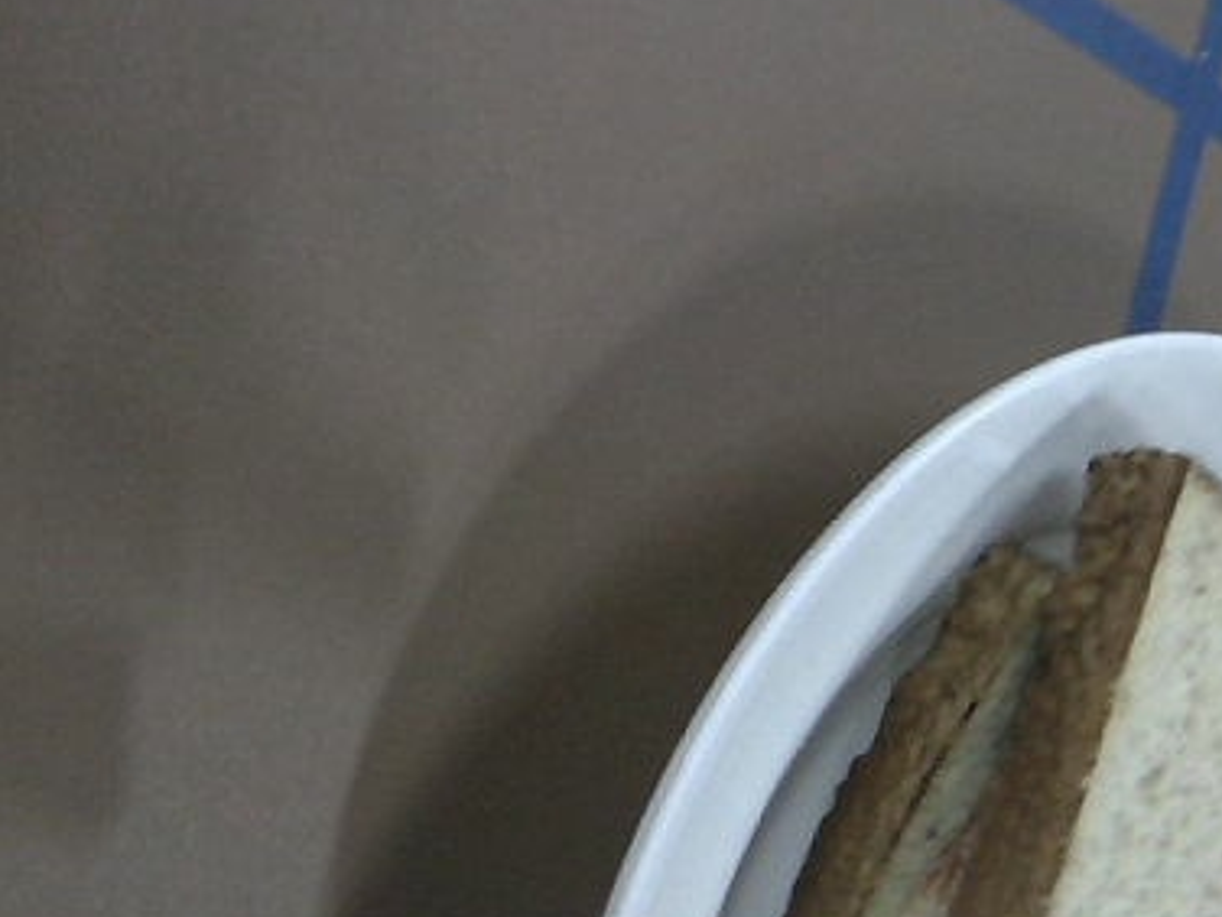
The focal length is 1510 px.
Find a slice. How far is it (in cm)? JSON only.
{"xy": [914, 788], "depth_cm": 22.2}
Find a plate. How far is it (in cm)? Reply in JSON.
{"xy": [791, 710], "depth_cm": 20.5}
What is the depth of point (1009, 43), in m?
0.258
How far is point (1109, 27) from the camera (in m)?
0.273
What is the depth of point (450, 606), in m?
0.202
